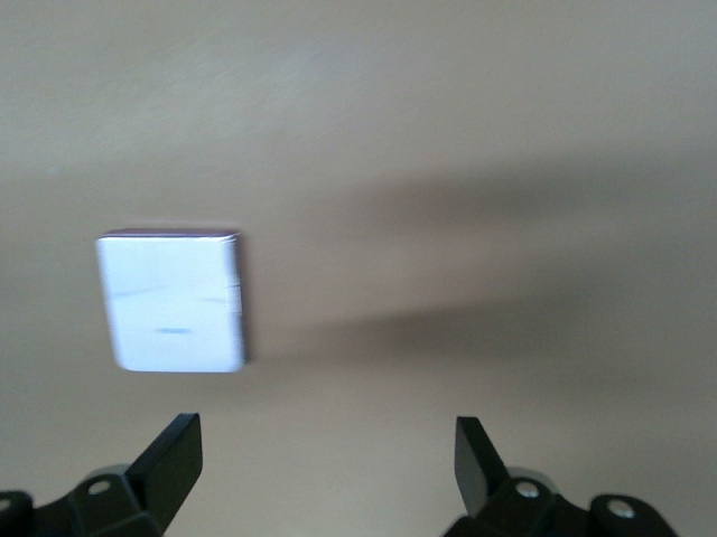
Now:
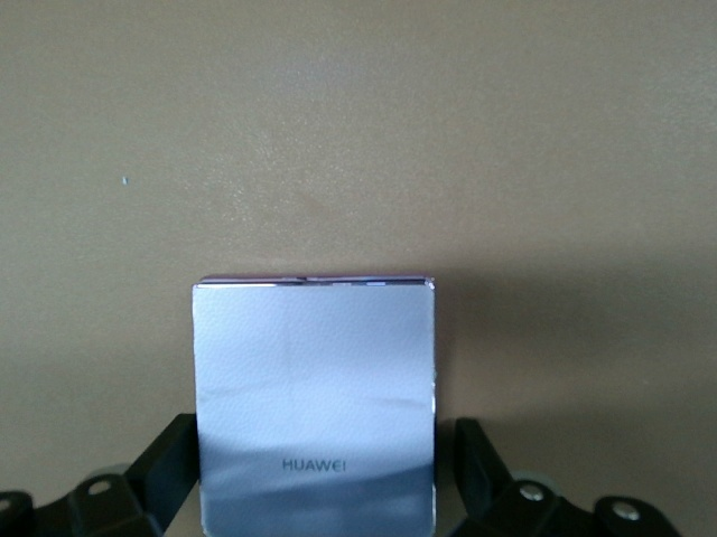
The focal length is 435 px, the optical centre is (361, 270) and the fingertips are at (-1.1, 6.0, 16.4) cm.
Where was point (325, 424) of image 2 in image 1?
[176, 311]
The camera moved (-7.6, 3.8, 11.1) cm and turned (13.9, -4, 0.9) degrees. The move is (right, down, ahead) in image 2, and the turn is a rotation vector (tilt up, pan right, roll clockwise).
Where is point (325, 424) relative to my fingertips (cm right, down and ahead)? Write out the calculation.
In image 1: (176, 311)
Lens distortion: small
With the camera's turn undone = (176, 311) rotated by (-13.9, 4, -0.9) degrees = (204, 422)
Disparity in x = 204 − 325 = -121 px
Pixels from centre = 204 − 361 = -157 px
Depth = (focal length × move right − pixels from centre × move ahead) / disparity = (435 × (-7.6) − (-157) × 11.1) / (-121) = (-3306 − (-1742.7)) / (-121) = -1563.3 / (-121) = 12.9 cm
Right of the camera = (x − centre x) × depth / focal length = (325 − 361) × 12.9 / 435 = -1.1 cm
Down from the camera = (y − centre y) × depth / focal length = (424 − 270) × 12.9 / 435 = 4.6 cm
Offset = (right, down, depth) − fingertips = (-1.1, 4.6, 12.9) − (-1.1, 6.0, 16.4) = (0.0, -1.4, -3.5) cm
If I closed now, would that point be between the fingertips? maybe
